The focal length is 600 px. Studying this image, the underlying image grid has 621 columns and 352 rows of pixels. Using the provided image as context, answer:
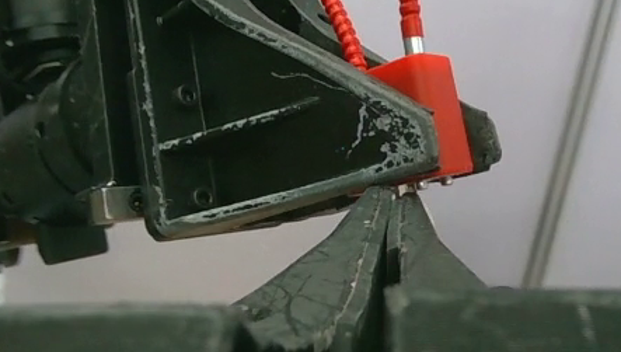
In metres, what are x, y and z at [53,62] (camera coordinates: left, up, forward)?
(0.101, 0.046, 0.258)

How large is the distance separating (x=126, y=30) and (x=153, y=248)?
594mm

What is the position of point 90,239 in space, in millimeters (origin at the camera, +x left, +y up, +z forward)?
(95, -27, 289)

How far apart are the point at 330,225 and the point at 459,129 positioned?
699mm

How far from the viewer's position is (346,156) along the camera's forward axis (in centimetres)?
14.8

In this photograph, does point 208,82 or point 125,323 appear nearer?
point 125,323

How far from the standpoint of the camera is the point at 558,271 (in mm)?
994

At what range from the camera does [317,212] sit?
0.163 m

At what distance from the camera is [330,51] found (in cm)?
18.6

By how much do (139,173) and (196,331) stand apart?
14.4cm

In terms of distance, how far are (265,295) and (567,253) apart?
996 millimetres

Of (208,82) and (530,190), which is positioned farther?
(530,190)

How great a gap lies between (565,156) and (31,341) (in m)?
1.009

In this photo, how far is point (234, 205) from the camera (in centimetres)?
16.1

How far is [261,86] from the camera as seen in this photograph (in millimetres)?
165

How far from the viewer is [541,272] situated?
1.024 metres

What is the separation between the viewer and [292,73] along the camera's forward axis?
0.157 metres

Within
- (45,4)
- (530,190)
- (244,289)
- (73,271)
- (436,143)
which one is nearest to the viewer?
(436,143)

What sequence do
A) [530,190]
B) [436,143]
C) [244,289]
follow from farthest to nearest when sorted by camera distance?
[530,190] → [244,289] → [436,143]

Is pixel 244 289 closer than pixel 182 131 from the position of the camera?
No

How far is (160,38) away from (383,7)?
23.55 inches

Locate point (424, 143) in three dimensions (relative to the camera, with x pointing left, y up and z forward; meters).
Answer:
(-0.026, 0.007, 0.133)

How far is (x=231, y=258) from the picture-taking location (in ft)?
2.626
